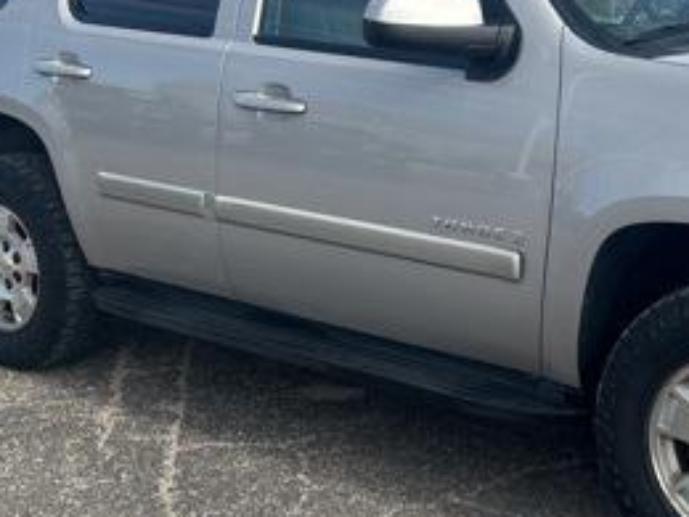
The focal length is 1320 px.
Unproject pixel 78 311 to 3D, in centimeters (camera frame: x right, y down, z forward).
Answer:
(-94, 18, 491)

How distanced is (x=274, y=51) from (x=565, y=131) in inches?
42.9

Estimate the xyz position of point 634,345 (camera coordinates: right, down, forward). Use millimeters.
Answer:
(728, 221, 3282)

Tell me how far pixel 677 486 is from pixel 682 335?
0.41m

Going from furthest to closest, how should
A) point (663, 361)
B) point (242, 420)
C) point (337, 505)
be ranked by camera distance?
point (242, 420) → point (337, 505) → point (663, 361)

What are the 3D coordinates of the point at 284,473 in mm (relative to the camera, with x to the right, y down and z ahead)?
(-177, 660, 4193)

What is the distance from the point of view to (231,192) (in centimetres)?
419

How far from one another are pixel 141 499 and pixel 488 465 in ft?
3.47

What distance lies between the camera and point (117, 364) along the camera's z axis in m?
5.26

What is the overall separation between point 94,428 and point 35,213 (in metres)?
0.82

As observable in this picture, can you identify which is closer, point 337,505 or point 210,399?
point 337,505

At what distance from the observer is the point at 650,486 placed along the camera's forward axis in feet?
10.9

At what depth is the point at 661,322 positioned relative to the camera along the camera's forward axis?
3226mm

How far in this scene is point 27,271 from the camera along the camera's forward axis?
5.06 meters

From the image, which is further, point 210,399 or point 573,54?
point 210,399

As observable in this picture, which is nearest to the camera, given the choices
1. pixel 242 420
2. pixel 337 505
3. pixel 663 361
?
pixel 663 361

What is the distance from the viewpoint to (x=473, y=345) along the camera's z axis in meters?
3.73

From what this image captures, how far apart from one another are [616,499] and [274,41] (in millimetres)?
1718

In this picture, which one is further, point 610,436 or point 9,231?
point 9,231

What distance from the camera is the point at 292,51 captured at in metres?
4.01

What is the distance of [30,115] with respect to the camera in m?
4.83

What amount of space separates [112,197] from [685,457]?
7.22 feet

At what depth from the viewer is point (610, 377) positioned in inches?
132
